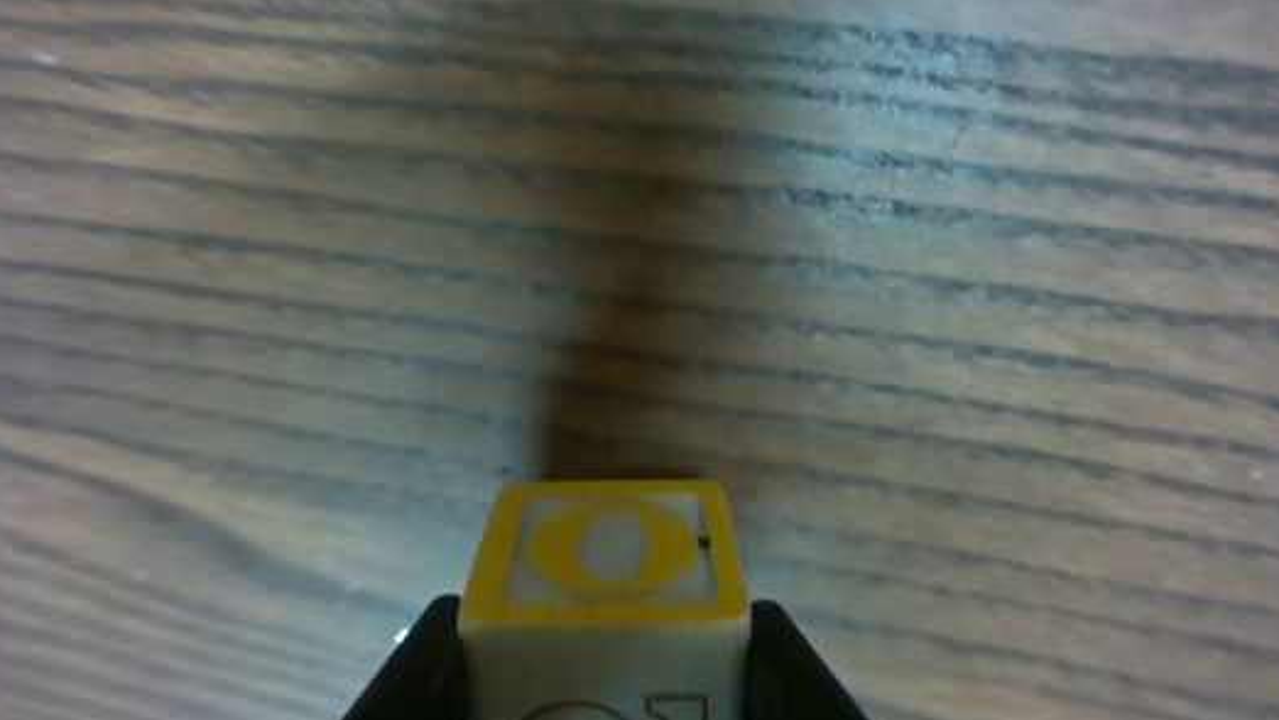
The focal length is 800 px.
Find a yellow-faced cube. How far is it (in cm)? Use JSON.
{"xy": [603, 611], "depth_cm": 8.0}
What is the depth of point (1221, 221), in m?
0.104
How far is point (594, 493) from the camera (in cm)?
10.3
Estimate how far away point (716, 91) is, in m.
0.104
